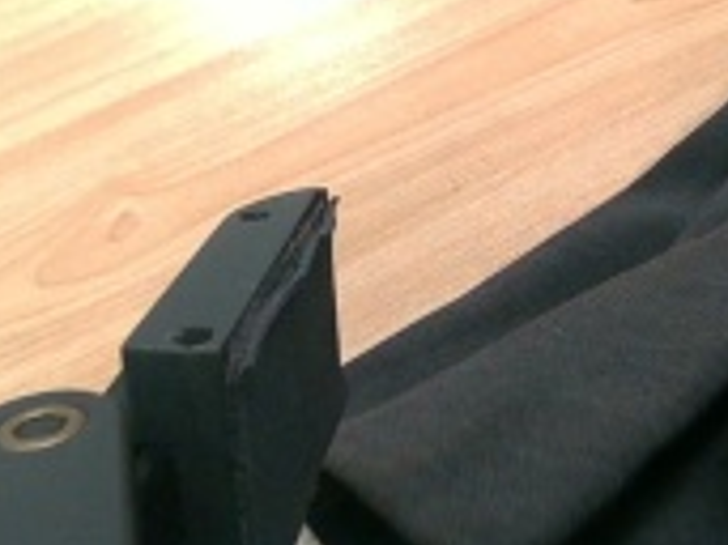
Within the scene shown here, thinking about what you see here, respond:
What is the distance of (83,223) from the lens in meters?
0.245

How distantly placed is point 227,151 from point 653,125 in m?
0.113

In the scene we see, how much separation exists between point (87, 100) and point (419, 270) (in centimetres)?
10.8

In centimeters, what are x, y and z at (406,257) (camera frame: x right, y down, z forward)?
(1.1, -0.4, 22.7)

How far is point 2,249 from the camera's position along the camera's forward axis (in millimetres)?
244

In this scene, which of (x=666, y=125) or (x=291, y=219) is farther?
(x=666, y=125)

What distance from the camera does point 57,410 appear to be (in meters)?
0.082

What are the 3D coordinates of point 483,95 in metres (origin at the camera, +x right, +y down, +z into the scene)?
(0.033, -0.048, 0.250)

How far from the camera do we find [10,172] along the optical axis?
0.257 m

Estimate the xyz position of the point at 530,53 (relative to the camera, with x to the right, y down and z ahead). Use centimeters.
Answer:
(4.7, -6.2, 25.6)

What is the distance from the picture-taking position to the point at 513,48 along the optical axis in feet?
0.846

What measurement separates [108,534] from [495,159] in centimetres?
18.6

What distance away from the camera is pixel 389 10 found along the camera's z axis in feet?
0.889

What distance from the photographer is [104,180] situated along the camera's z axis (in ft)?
0.825

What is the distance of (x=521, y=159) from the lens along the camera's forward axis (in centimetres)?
23.7

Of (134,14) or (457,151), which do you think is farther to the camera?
(134,14)

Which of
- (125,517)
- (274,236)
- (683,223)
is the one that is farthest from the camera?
(683,223)

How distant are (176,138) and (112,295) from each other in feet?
0.158

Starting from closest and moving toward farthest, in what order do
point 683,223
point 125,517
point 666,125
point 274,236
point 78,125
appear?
1. point 125,517
2. point 274,236
3. point 683,223
4. point 666,125
5. point 78,125

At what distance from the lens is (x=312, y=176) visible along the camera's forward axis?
243 mm

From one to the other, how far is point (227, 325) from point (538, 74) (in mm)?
189

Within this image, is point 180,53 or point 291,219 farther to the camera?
point 180,53

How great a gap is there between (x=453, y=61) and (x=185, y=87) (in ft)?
0.243
